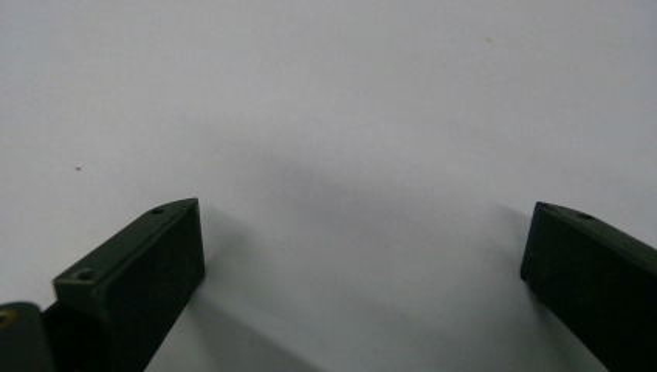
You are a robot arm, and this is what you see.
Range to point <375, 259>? 3.9 inches.
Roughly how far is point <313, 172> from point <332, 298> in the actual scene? 1.6 inches.
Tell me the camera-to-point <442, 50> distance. 5.4 inches.
